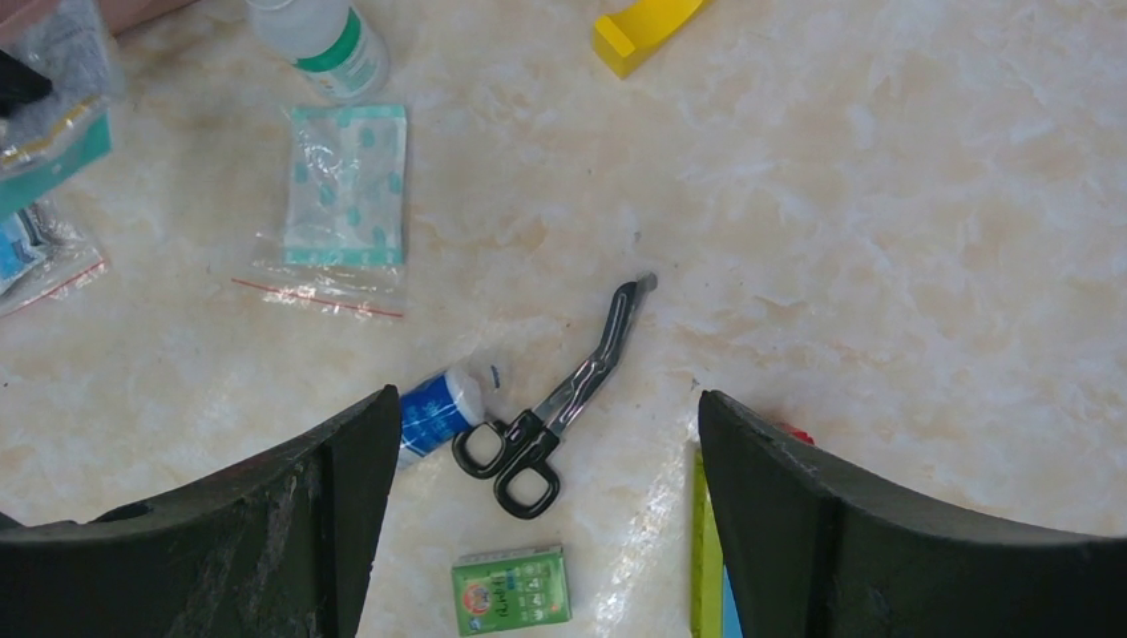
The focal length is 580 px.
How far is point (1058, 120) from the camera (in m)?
0.303
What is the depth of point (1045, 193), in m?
0.302
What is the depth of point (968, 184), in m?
0.304
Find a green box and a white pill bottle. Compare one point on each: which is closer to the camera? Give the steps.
Green box: pixel (511, 584), depth: about 29.3 cm
White pill bottle: pixel (318, 32), depth: about 25.8 cm
Compare the depths: 25.8 < 29.3
Closer to the camera: white pill bottle
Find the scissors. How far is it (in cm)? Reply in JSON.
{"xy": [529, 435], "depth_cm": 30.7}
